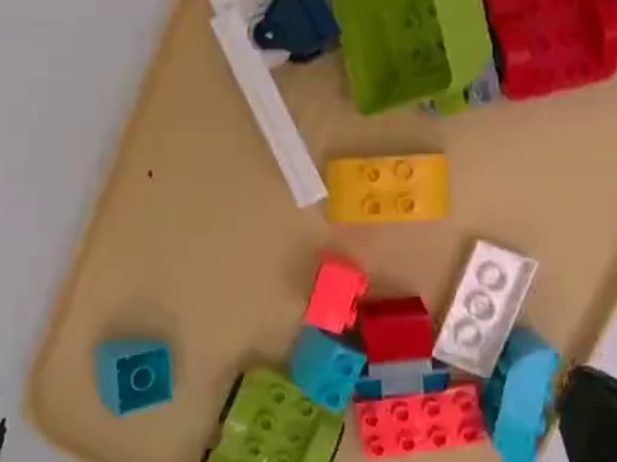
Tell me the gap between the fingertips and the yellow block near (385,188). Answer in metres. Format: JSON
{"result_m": 0.202}
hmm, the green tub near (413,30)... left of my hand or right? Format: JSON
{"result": "right"}
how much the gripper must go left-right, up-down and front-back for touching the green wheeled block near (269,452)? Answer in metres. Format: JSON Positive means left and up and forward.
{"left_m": 0.005, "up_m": -0.182, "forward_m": 0.142}
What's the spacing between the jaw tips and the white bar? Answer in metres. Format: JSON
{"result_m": 0.189}
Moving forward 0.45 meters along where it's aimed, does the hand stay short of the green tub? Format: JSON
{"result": false}
